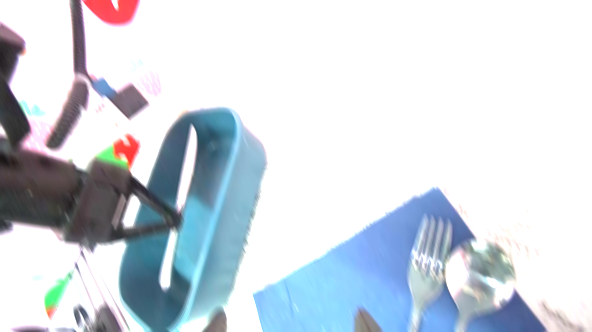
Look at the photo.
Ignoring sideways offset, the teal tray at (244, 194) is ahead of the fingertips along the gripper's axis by 16.4 cm.
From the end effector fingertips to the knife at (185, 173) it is 24.2 cm.
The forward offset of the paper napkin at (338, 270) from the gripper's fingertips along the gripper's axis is 9.4 cm.
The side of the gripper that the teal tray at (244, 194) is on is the left.
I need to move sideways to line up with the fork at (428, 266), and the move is 10.7 cm to the right.
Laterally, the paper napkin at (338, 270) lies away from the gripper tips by 4.6 cm to the right.
